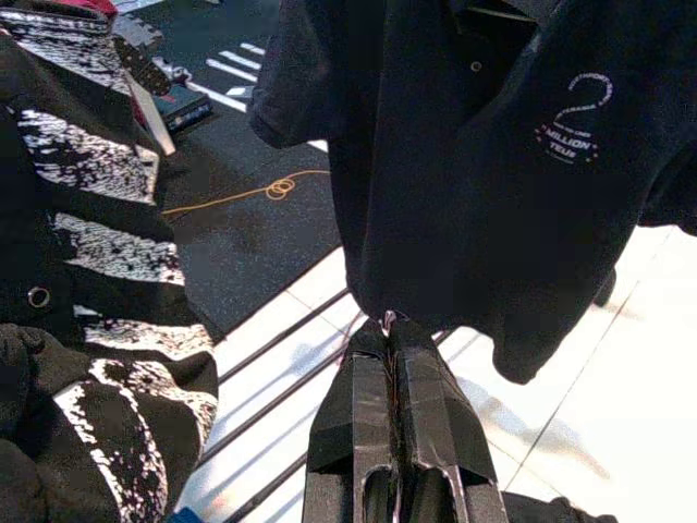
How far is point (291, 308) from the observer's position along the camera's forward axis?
39.90 inches

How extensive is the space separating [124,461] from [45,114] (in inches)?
7.35

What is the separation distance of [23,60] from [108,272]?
0.445 ft

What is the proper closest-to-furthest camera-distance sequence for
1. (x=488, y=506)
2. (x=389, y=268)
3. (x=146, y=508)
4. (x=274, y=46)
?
(x=488, y=506) < (x=146, y=508) < (x=274, y=46) < (x=389, y=268)

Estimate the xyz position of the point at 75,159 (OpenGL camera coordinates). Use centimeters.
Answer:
(-15.9, 5.8, -25.6)

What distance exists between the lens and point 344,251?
0.710m

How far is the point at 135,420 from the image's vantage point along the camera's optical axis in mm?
243

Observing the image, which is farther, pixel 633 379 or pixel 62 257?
pixel 633 379

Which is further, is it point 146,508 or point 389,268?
point 389,268

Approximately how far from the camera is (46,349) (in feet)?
0.772

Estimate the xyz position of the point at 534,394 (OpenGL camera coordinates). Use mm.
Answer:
(349, -256, -830)

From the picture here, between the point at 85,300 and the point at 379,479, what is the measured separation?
29.5 centimetres

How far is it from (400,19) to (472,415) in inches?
16.23

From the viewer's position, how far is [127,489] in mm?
217

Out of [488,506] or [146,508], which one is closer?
[488,506]

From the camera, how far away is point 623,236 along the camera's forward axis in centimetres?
49.8

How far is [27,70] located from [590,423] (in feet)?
2.999

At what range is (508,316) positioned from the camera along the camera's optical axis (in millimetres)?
703

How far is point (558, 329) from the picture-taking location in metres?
0.667

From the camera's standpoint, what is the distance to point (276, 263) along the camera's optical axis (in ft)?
3.627

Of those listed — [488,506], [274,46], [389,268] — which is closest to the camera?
[488,506]

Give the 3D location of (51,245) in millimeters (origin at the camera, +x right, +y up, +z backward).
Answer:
(-179, 8, -266)

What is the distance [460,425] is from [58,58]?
0.283 m
